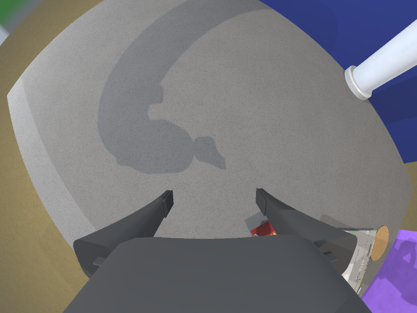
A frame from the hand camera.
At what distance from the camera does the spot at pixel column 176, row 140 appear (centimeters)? 25.8 cm.
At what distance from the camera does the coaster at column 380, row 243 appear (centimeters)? 24.8 cm.
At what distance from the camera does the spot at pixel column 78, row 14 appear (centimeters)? 116.4 cm.
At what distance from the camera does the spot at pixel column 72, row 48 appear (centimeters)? 27.5 cm.
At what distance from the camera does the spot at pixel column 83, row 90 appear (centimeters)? 26.1 cm.
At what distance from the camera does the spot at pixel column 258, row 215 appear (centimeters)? 24.9 cm.
